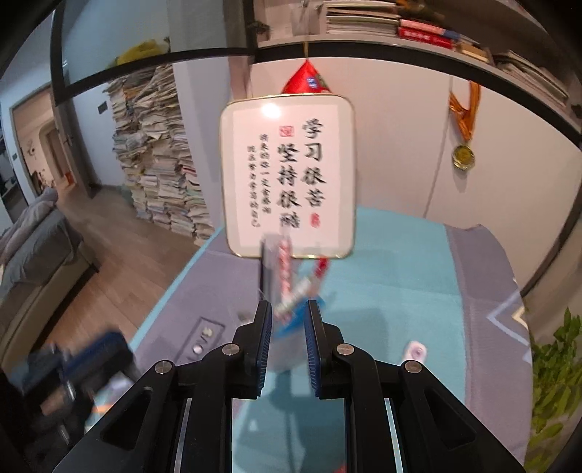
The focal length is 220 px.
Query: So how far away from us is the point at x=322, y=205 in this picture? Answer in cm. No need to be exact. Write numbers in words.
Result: Thirty centimetres.
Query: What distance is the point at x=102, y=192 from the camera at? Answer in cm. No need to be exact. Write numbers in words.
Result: Two hundred three centimetres.
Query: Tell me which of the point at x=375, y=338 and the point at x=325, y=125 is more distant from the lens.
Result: The point at x=325, y=125.
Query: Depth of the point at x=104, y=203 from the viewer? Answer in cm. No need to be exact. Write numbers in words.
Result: One hundred seventy-nine centimetres.
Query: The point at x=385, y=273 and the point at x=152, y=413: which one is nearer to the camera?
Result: The point at x=152, y=413.
